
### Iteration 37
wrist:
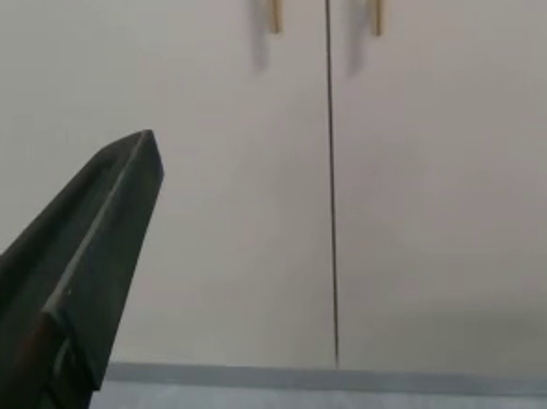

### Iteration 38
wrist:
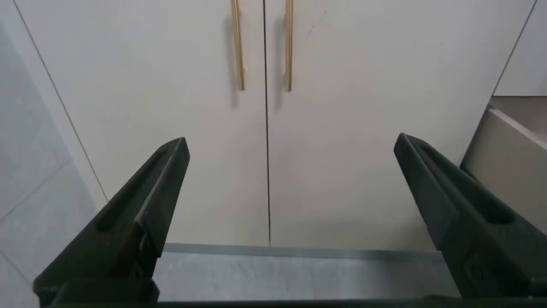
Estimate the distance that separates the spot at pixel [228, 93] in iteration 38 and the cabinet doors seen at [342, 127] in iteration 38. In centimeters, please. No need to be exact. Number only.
23
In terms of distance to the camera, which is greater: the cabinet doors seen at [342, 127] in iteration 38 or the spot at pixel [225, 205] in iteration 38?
spot at pixel [225, 205] in iteration 38
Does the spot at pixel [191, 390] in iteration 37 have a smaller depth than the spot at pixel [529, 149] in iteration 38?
no
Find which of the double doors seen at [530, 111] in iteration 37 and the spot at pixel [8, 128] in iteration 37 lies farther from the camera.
spot at pixel [8, 128] in iteration 37
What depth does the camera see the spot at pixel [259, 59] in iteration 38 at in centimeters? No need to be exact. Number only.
47
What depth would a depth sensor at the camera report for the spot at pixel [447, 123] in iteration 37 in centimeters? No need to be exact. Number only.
53
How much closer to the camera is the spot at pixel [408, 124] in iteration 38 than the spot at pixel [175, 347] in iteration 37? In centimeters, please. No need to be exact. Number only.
24
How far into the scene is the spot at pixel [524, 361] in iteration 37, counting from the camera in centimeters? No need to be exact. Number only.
71
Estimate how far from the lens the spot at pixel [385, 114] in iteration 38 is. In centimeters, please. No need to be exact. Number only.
52
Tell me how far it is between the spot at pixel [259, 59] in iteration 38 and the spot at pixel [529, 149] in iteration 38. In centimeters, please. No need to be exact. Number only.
45
